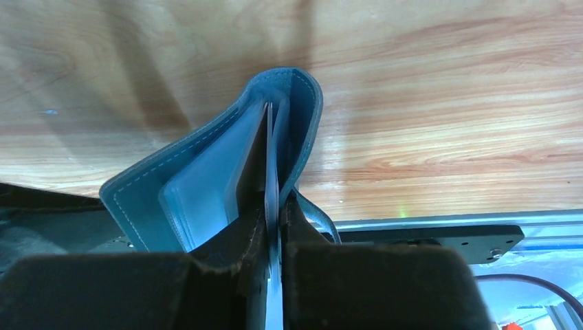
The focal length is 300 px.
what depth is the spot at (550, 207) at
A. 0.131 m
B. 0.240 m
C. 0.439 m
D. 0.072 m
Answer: B. 0.240 m
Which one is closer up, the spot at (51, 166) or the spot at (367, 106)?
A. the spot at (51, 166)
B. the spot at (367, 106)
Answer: B. the spot at (367, 106)
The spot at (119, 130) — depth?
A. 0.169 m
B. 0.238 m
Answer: A. 0.169 m
